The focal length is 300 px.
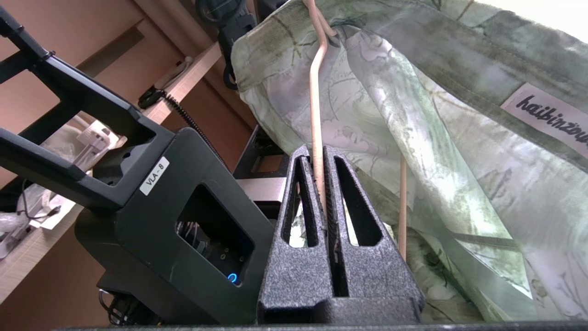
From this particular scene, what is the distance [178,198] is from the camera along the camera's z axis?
29.4 cm

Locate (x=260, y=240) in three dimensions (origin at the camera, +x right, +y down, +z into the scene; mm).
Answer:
(-50, 106, 423)

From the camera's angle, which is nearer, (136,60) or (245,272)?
(245,272)

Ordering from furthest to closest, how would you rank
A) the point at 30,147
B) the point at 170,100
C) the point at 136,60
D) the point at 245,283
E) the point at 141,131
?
the point at 136,60, the point at 170,100, the point at 245,283, the point at 141,131, the point at 30,147

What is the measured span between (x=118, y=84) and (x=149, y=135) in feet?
3.934

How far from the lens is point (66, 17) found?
44.08 inches

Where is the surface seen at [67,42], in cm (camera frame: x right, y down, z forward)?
(-87.2, -47.3, 112.0)

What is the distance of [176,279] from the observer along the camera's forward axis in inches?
11.26

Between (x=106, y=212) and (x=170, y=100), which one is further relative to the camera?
(x=170, y=100)

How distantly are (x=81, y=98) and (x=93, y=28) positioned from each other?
47.66 inches

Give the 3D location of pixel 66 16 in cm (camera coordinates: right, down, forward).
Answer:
(-87.5, -57.5, 112.0)

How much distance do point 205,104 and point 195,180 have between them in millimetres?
1349

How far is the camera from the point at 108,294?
0.535 m

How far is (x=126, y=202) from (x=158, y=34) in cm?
141.8

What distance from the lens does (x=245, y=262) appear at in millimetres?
401

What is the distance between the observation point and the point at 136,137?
0.292 metres

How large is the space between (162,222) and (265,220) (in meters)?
0.184

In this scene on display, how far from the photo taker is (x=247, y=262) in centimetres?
39.8

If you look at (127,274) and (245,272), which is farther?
(245,272)

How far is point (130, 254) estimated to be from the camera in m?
0.248

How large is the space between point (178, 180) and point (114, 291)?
30.9 centimetres

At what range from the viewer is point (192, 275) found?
306mm

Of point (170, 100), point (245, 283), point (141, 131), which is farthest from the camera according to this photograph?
point (170, 100)
